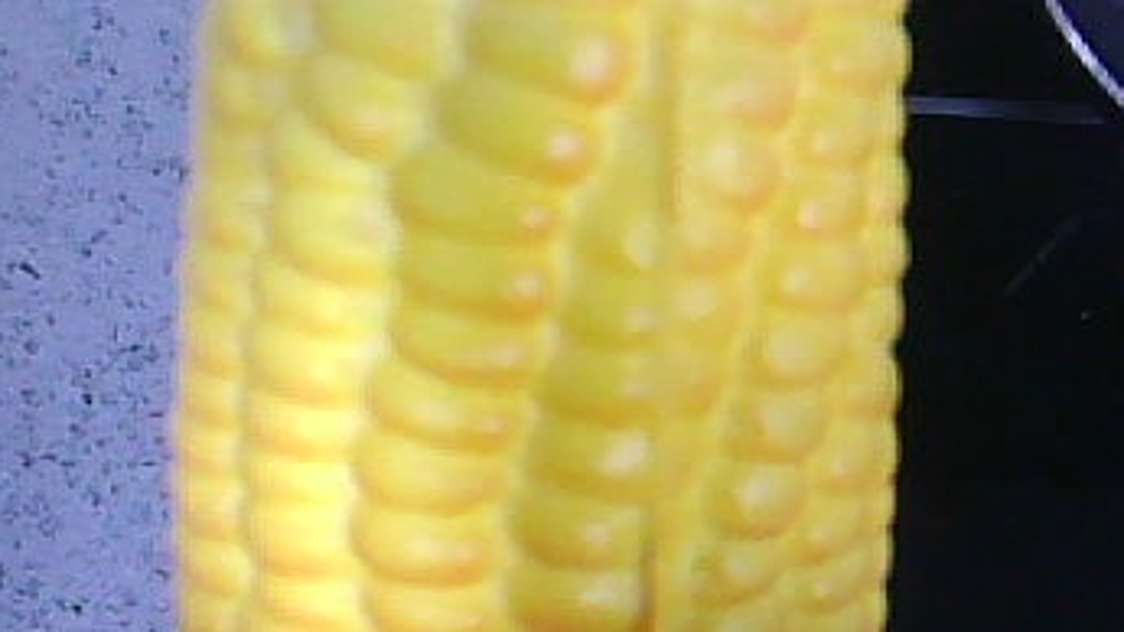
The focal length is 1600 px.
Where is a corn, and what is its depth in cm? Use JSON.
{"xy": [545, 206], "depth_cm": 8.3}
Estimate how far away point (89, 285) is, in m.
0.327
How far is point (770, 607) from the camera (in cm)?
9.2
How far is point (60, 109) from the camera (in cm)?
34.2
